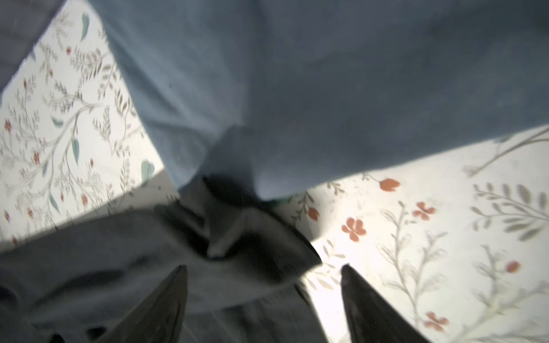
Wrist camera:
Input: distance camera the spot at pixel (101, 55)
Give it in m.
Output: Roughly 0.210m
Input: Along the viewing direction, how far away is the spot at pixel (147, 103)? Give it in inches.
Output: Roughly 5.8in
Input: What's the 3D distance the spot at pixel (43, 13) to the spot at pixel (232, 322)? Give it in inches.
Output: Roughly 16.3in
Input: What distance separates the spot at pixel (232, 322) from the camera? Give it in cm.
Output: Roughly 17.8cm
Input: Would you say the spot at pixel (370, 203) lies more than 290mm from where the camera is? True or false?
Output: False
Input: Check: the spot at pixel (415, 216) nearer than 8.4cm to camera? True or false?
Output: False
